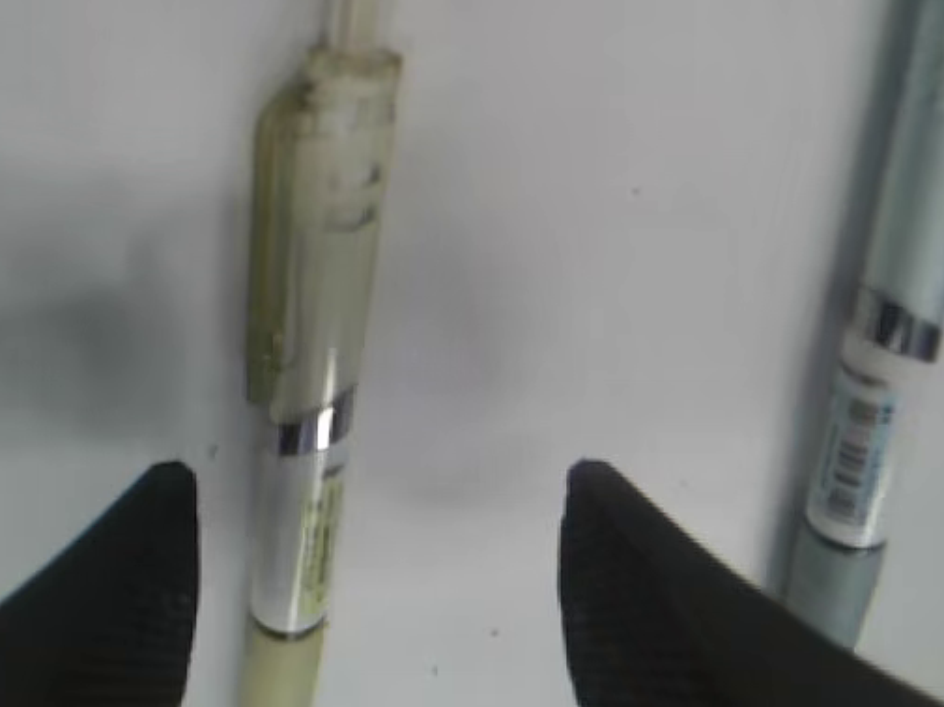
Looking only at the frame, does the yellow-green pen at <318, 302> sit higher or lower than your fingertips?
Higher.
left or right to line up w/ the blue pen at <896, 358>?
Right.
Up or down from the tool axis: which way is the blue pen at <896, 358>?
Up.
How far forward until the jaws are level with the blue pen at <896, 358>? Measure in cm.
1.0cm.
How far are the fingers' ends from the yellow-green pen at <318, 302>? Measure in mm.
32mm.
